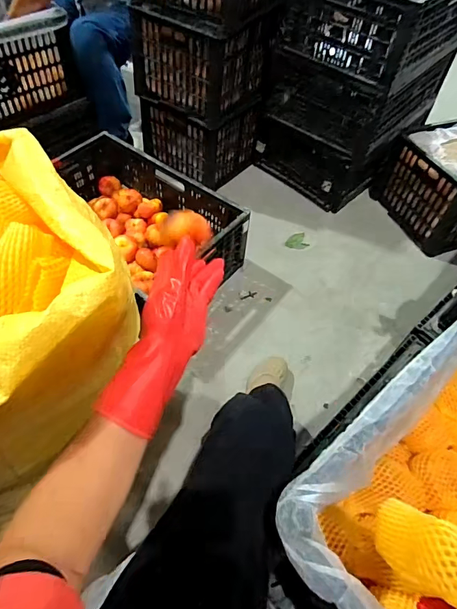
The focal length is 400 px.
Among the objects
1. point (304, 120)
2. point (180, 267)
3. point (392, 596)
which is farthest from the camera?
point (304, 120)

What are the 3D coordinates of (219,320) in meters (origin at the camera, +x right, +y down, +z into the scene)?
(-0.027, 0.043, 1.199)

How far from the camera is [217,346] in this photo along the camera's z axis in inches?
45.64

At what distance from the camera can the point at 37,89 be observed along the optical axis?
1.368 meters

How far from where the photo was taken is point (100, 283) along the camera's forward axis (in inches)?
14.00

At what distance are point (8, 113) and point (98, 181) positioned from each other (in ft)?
1.271

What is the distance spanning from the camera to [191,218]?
537 mm

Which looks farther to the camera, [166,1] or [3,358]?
[166,1]

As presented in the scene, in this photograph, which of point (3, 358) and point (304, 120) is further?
point (304, 120)

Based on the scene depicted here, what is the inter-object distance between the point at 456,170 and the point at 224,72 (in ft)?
2.544

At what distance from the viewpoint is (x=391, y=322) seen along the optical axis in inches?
47.08

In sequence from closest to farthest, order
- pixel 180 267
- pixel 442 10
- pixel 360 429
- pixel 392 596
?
pixel 180 267 → pixel 360 429 → pixel 392 596 → pixel 442 10

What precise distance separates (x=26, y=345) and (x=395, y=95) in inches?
48.96

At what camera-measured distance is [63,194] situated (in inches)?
16.99

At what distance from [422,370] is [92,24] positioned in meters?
1.482

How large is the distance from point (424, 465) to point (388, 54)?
3.282ft

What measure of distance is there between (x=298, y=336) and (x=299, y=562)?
778 millimetres

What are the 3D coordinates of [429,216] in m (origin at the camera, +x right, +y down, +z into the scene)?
(0.670, -0.297, 1.343)

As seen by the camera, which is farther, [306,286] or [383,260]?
[383,260]

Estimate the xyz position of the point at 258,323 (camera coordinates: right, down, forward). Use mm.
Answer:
(86, 52, 1198)

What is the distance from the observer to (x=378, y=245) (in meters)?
1.421

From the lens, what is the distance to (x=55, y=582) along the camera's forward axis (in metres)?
0.301

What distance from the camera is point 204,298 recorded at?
1.544 ft
